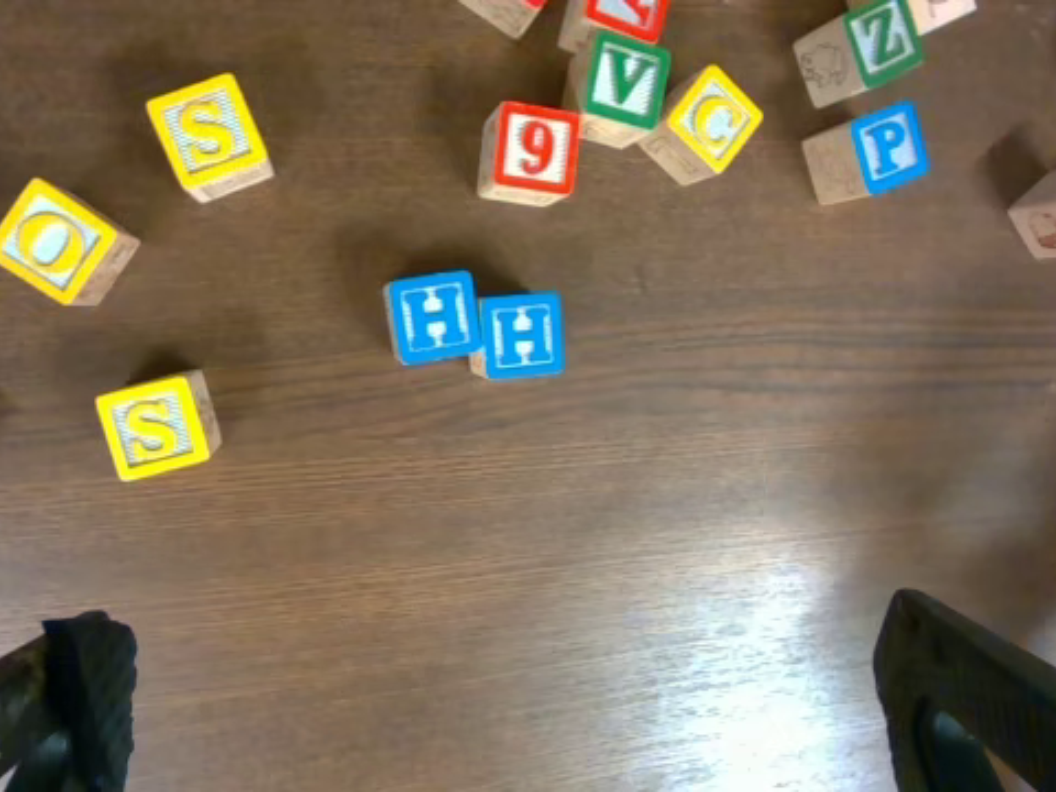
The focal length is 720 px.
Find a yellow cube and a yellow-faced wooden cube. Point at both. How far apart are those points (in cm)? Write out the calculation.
Yellow cube: at (58, 245), depth ≈ 23.2 cm
Yellow-faced wooden cube: at (157, 414), depth ≈ 24.3 cm
Offset across the image ≈ 6.2 cm
Depth offset = 24.3 − 23.2 = 1.1 cm
Distance = √(offset across the image² + depth offset²) = √(6.2² + 1.1²) = 6.3 cm
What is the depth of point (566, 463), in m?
0.31
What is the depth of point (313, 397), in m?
0.28
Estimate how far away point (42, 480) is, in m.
0.27
